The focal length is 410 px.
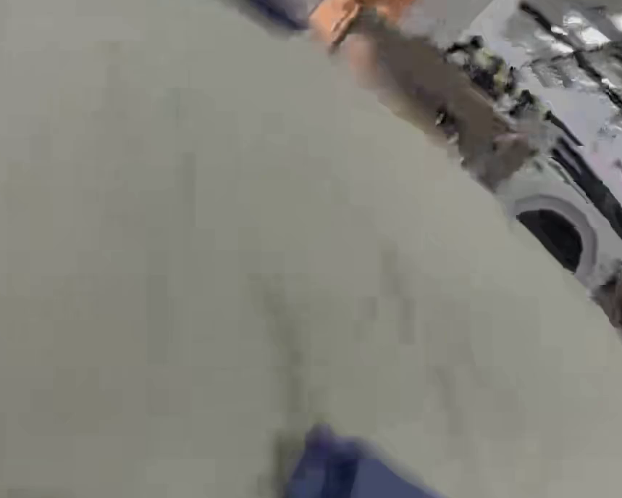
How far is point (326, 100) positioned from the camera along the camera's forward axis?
623 millimetres

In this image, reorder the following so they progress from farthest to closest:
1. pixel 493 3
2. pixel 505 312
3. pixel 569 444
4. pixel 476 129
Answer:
1. pixel 493 3
2. pixel 476 129
3. pixel 505 312
4. pixel 569 444

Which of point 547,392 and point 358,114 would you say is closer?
point 547,392

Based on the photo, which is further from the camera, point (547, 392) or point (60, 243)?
point (547, 392)

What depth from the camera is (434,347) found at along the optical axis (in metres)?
0.318

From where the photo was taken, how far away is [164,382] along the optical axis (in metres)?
0.175

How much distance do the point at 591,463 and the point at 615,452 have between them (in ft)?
0.444

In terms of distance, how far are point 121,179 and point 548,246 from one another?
157.8 cm

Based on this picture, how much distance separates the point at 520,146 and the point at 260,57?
1.193 metres

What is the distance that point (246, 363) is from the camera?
20.7cm

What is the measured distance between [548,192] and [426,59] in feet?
2.163

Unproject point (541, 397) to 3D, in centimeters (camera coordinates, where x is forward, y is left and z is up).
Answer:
(37.9, -24.9, -15.7)

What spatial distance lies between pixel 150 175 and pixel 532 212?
4.834 ft

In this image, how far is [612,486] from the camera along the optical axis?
0.352m

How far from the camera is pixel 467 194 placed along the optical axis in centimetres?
81.0

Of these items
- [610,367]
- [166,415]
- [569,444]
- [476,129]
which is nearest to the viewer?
[166,415]

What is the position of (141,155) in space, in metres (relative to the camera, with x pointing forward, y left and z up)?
(0.265, 0.115, 0.065)

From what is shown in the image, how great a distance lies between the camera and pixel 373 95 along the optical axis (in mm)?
935

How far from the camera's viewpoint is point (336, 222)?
0.359m

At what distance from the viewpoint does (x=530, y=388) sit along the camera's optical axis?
37.9cm

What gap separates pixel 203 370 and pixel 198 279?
0.054 metres

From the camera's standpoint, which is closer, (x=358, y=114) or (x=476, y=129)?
(x=358, y=114)

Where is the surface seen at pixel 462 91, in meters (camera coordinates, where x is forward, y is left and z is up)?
(1.390, -0.527, 0.595)
